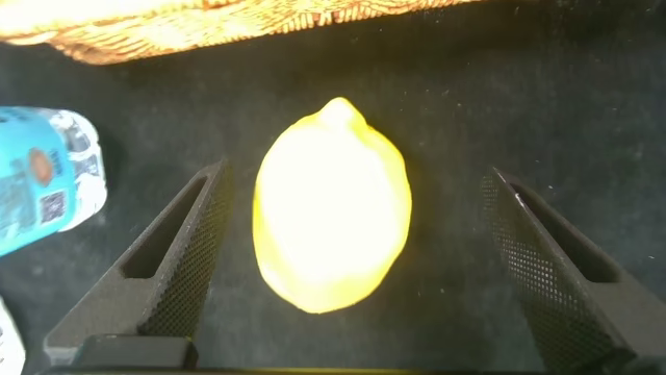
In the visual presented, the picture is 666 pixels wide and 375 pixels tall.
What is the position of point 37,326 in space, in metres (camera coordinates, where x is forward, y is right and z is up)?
(0.198, -0.174, -0.080)

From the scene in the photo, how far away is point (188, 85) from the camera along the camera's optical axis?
15.7cm

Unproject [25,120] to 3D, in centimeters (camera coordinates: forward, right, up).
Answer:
(13.4, -12.2, 2.8)

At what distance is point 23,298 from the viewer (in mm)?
193

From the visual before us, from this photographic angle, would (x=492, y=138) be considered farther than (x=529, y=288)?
Yes

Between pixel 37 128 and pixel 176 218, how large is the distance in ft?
0.293

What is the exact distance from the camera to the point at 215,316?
19.1cm

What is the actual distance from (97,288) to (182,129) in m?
0.102

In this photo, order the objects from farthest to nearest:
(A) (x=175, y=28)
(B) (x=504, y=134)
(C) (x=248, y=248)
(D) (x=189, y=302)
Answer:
1. (C) (x=248, y=248)
2. (B) (x=504, y=134)
3. (A) (x=175, y=28)
4. (D) (x=189, y=302)

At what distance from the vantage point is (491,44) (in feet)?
0.479

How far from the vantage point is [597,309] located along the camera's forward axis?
0.071 metres

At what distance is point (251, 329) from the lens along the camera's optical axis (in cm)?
19.3

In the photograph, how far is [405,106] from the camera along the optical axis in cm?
15.5

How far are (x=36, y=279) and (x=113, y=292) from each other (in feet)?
0.547

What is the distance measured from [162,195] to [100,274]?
6.3 centimetres

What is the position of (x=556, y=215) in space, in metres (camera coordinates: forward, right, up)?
(0.098, 0.066, -0.007)

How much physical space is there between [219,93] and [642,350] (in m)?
0.164

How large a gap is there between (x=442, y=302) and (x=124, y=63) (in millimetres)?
199

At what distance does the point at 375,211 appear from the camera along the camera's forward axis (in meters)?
0.116

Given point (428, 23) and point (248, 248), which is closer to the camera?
point (428, 23)

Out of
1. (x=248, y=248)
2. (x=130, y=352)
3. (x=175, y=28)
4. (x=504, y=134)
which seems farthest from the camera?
(x=248, y=248)

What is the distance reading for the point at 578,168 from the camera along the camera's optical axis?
159 millimetres

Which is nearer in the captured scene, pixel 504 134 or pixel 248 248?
pixel 504 134
